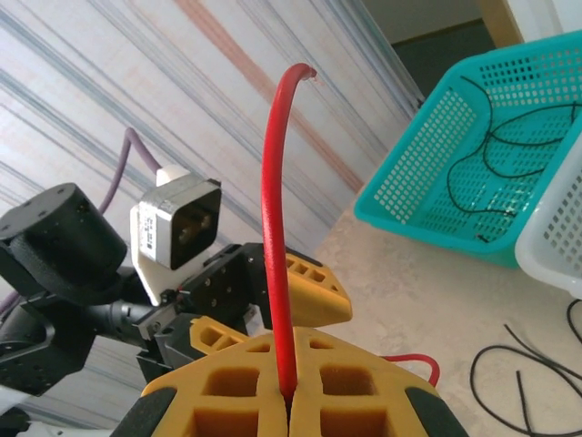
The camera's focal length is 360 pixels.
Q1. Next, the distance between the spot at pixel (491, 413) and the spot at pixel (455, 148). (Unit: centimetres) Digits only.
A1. 43.0

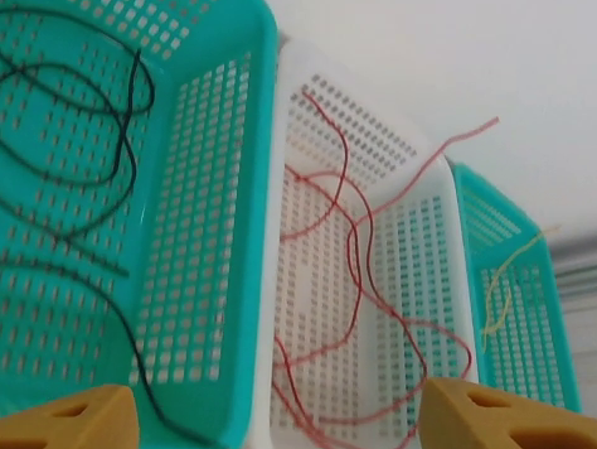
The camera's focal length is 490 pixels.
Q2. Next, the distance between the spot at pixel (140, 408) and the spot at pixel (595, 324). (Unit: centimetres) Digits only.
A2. 82.5

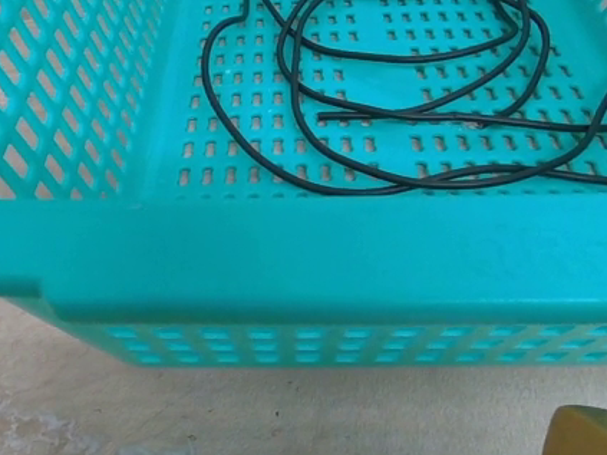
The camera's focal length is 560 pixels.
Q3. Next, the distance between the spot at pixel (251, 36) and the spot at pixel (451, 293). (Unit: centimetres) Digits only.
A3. 23.2

